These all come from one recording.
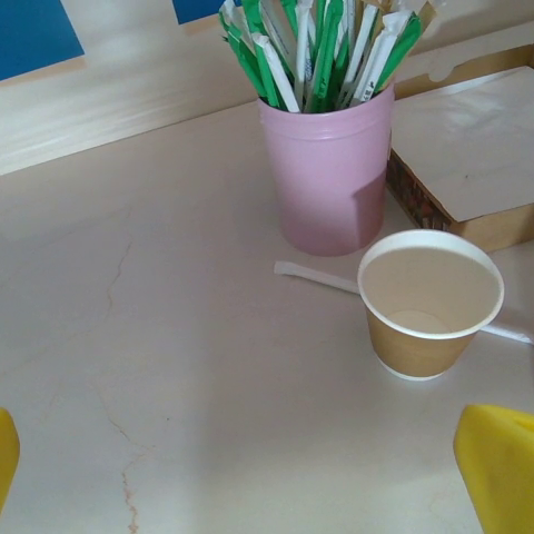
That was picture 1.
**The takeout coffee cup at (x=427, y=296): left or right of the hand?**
right

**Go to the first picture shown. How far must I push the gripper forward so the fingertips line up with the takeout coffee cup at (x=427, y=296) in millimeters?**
237 mm

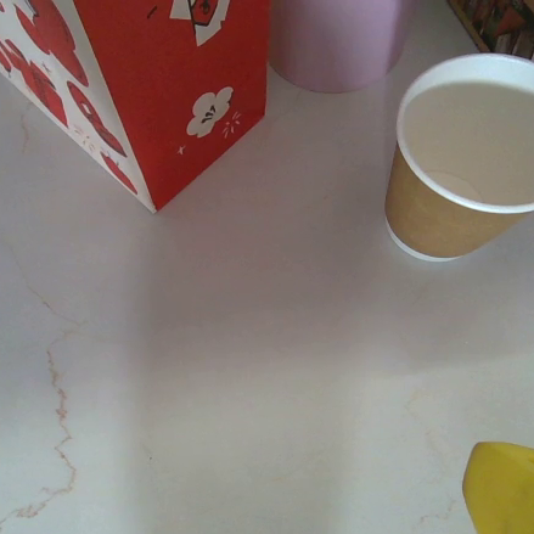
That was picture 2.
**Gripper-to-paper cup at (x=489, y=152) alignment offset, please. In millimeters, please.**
152 mm right / 26 mm up

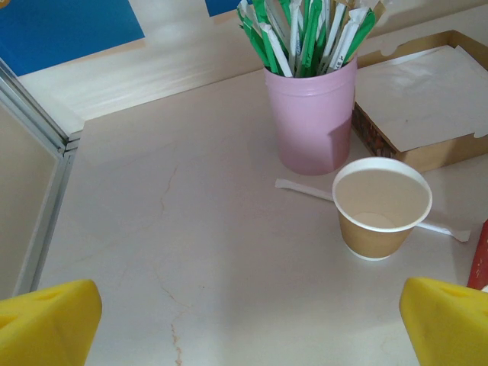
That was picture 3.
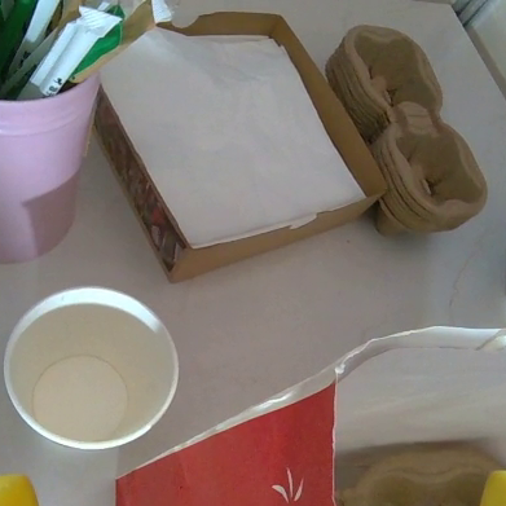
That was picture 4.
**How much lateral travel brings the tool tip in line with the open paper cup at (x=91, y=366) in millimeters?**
114 mm left

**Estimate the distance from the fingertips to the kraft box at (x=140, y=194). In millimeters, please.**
333 mm

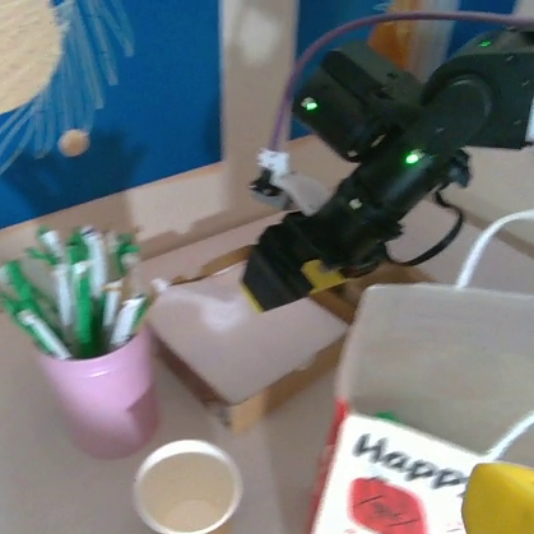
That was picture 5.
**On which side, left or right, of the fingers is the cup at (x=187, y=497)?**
left

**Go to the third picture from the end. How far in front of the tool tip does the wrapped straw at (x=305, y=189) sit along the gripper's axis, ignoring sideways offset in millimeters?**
298 mm

